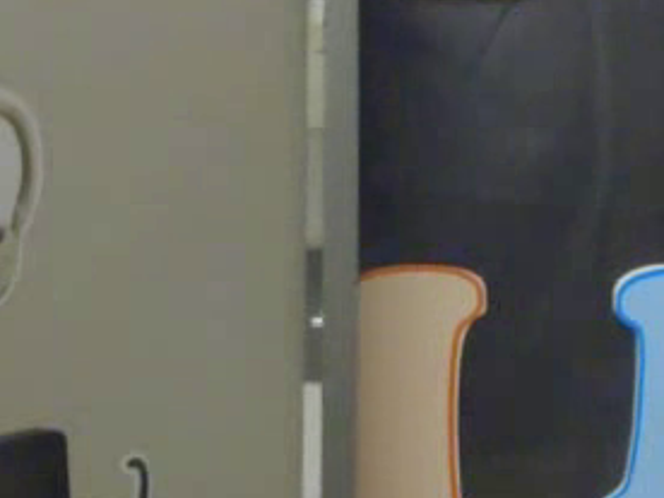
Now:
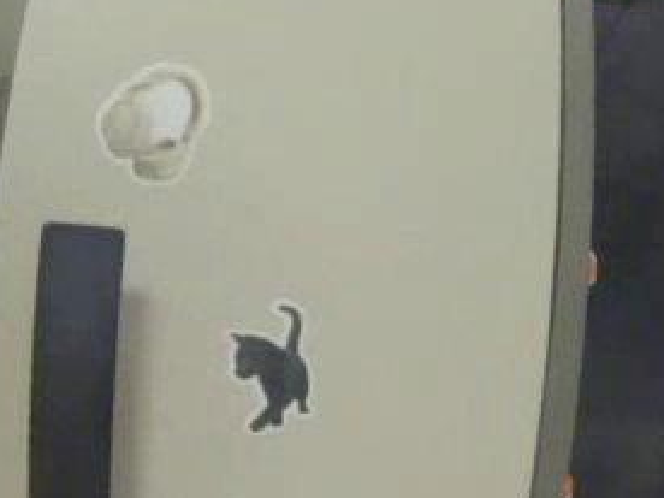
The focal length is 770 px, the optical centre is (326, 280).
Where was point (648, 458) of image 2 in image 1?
[558, 490]
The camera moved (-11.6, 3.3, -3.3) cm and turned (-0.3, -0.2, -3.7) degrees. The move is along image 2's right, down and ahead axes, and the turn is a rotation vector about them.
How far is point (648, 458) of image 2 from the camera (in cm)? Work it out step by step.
In image 1: (558, 490)
Lens distortion: too large to triangulate
Depth by eye ≈ 74.3 cm
